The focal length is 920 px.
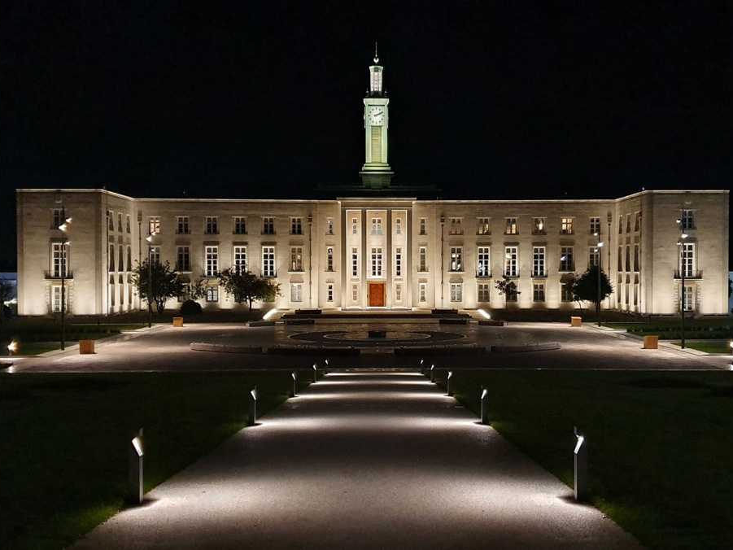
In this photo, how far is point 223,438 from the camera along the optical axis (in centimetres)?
1850

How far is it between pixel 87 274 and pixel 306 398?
5438 cm

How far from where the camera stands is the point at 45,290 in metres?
76.5

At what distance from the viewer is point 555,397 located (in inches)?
1016

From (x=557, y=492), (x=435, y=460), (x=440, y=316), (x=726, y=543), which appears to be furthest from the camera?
(x=440, y=316)

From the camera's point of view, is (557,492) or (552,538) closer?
(552,538)

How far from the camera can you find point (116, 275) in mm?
79956

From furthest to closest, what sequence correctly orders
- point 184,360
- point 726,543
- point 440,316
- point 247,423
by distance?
point 440,316
point 184,360
point 247,423
point 726,543

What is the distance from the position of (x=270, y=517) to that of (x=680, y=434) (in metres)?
10.4

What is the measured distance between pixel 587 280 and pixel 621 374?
4431 cm

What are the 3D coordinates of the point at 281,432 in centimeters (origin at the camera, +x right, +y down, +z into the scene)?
(-174, 323, 1889)

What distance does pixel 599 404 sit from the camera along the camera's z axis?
23866 millimetres

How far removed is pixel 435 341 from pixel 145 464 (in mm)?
31486

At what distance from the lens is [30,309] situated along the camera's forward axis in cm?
7695

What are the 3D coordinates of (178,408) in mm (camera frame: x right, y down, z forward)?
(-4808, 3405, 23561)

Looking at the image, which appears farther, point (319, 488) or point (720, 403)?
point (720, 403)

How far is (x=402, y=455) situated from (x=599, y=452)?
3.65m

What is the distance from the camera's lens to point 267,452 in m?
16.5

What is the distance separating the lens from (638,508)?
12248mm

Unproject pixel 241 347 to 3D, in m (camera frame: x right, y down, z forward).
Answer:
(-6.00, 3.45, 44.09)

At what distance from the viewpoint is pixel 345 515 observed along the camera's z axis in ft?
38.8

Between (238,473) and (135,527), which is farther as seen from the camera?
(238,473)

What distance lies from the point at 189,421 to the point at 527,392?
10679mm
